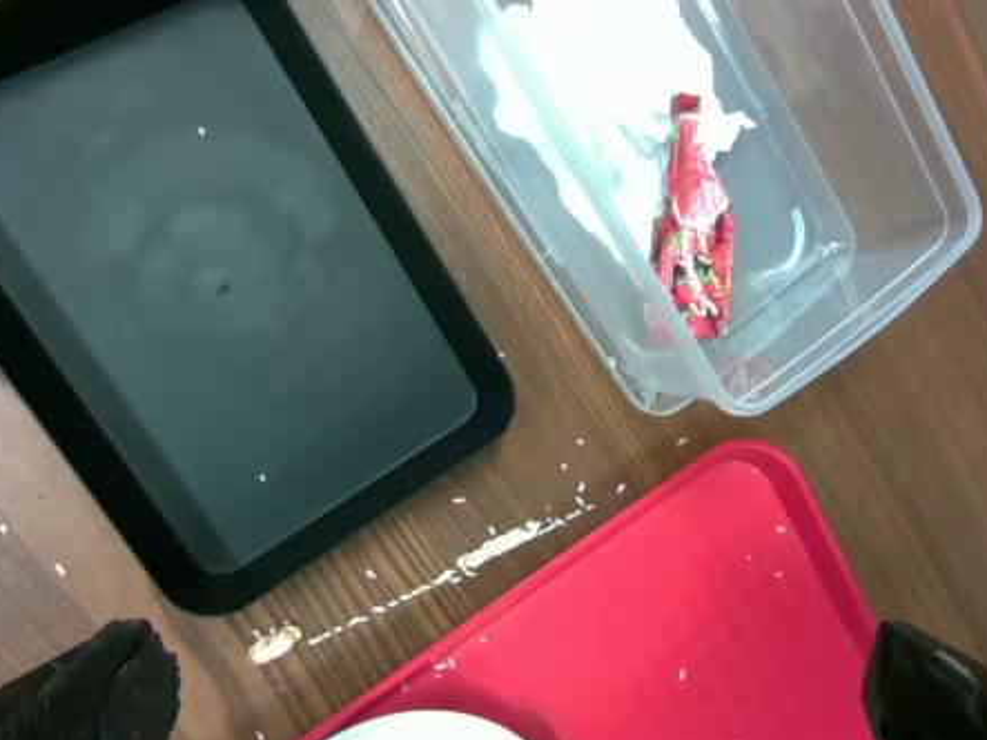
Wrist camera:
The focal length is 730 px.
Question: Which side would I find the red tray at pixel x=665, y=658 on relative to my fingers, left or right?
Answer: right

Question: how far in front of the tool tip is the red tray at pixel x=665, y=658, along the approach
Report lengths in millimeters.
Answer: 249

Question: Should the hand be moved left or right to match up with the black tray at pixel x=165, y=235?
Answer: left

Question: What's the image-vertical offset of the red tray at pixel x=665, y=658 from the gripper's line in the wrist camera? Report lengths in millimeters. Positive means up.
Answer: -254

